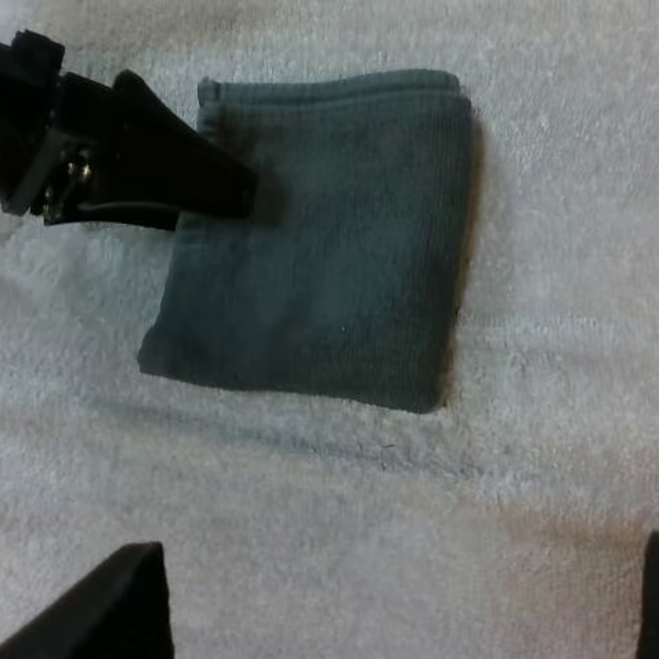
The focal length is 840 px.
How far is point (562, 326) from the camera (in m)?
0.378
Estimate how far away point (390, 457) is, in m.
0.387
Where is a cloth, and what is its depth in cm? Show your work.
Location: (319, 296)
Edges: (287, 390), (333, 82)
Size in the image = √((333 - 287)² + (390 - 82)²) = 311 px
True size ≈ 15.5 cm
Distance = focal length × true size / size in the image = 840 × 15.5 / 311 = 41.9 cm
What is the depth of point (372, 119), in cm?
41.4
